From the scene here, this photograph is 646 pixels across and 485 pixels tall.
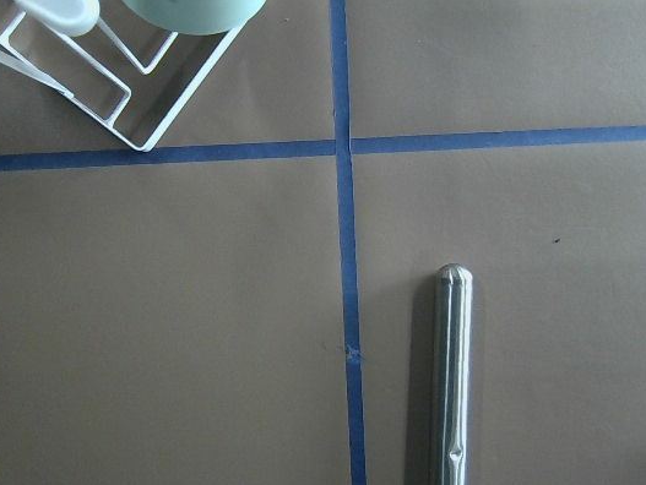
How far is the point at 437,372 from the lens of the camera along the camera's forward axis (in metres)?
0.361

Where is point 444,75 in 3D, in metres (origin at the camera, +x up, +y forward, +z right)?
(0.104, 0.359, 0.076)

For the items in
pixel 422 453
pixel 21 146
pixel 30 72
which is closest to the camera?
pixel 30 72

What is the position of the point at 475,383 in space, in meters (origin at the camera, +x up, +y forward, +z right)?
(-0.093, 0.374, 0.100)

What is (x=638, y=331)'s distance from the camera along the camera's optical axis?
0.378 metres

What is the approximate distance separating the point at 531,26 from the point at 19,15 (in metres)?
0.310

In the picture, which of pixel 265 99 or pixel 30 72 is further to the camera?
pixel 265 99

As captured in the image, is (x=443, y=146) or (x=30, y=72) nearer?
(x=30, y=72)

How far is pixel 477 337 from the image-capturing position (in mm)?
372

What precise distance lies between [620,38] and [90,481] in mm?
441

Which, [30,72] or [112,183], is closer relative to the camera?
[30,72]

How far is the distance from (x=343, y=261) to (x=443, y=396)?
10.6 cm

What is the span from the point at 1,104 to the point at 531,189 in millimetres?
332

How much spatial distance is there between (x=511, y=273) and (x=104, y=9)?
0.300 meters

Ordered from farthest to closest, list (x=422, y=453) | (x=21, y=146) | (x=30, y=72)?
(x=422, y=453) > (x=21, y=146) > (x=30, y=72)

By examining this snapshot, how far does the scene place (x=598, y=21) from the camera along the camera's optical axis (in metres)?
0.362

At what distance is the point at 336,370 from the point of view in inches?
14.47

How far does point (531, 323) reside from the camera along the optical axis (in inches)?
14.69

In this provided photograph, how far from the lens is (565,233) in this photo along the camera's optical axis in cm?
37.0

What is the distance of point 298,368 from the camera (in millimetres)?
366

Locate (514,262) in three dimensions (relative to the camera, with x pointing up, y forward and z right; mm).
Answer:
(-13, 370, 124)

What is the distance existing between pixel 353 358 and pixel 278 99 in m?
0.170

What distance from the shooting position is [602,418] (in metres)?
0.381
